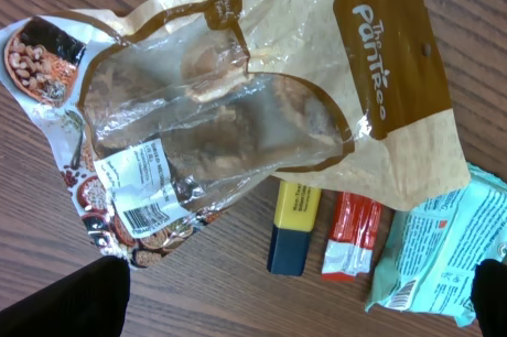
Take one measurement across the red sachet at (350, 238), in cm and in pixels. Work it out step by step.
Physical size ≈ 2.9 cm
Edge pixels: (330, 234), (373, 244)
Apparent size = √((373 - 330)² + (244 - 234)²) = 44 px
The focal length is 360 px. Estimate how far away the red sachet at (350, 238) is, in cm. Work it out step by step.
Distance = focal length × physical size / apparent size = 360 × 2.9 / 44 = 23.7 cm
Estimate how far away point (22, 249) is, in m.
0.231
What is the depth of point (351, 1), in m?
0.161
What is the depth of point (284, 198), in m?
0.213
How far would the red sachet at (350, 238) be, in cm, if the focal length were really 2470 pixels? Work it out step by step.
Distance = focal length × physical size / apparent size = 2470 × 2.9 / 44 = 162.8 cm
